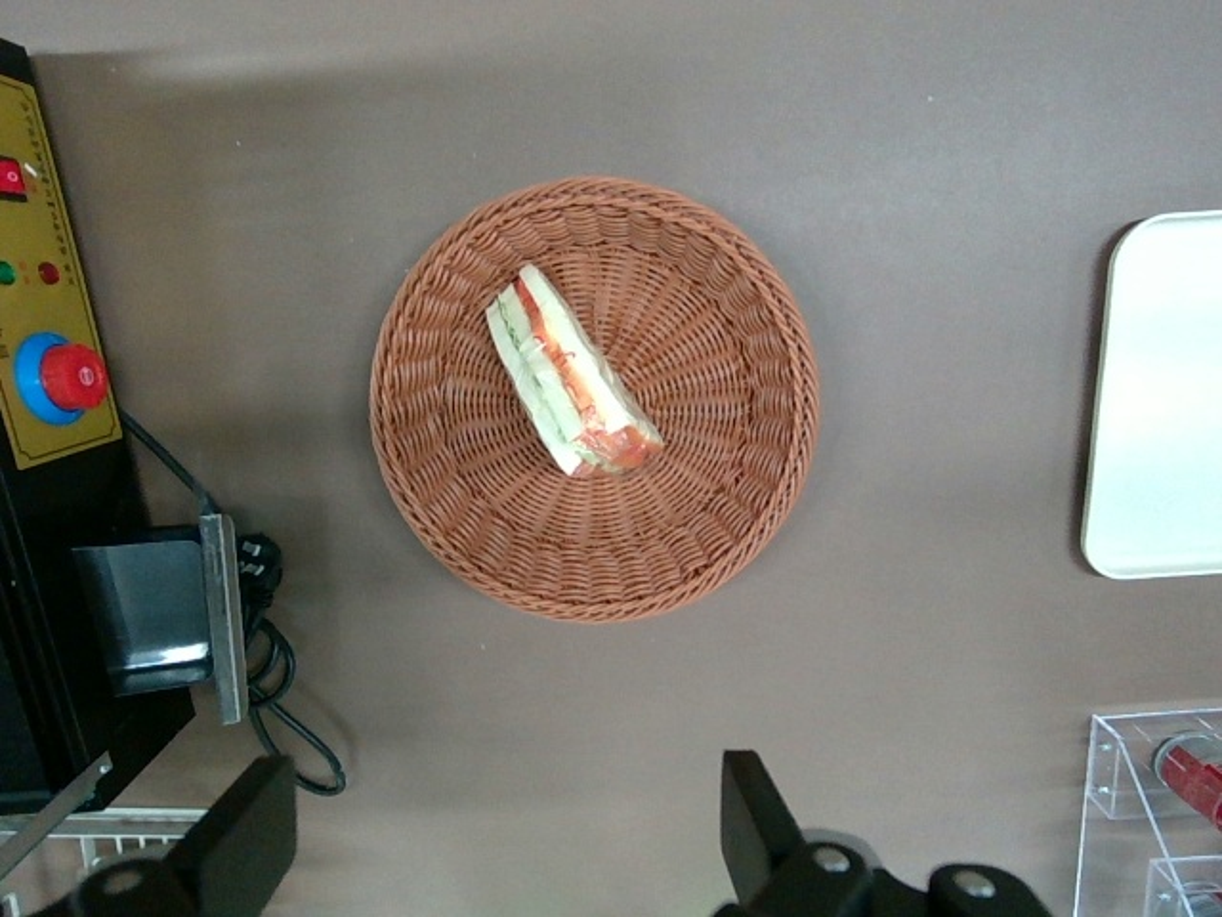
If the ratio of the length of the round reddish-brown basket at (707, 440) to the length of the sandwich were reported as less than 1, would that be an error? Yes.
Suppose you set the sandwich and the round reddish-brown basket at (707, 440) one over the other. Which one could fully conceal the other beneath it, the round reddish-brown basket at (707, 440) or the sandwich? The round reddish-brown basket.
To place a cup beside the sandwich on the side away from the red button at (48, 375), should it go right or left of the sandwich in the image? Right.
